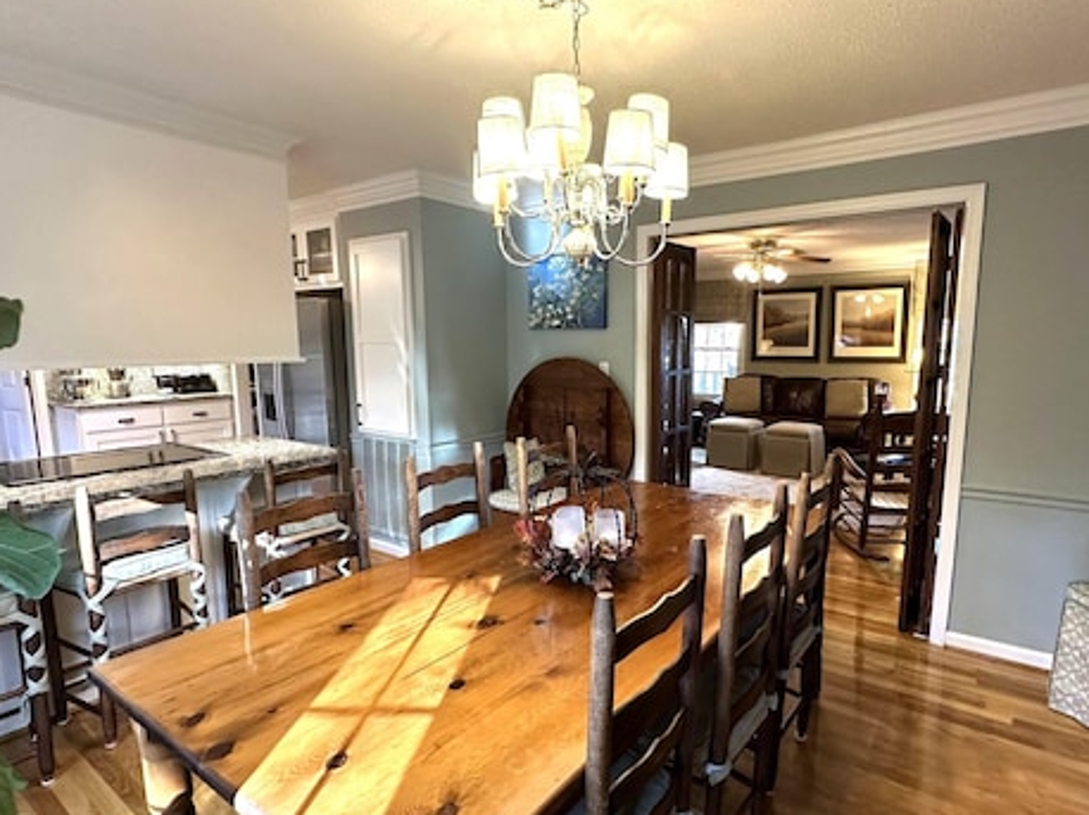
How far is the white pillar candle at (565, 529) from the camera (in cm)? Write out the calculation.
Edges: (572, 504), (572, 553)
Actual span ≈ 14.1 cm
Span in pixels = 553 - 504 = 49 px
Focal length ≈ 660 px
Depth = focal length · actual span / span in pixels = 660 · 14.1 / 49 = 189.9 cm
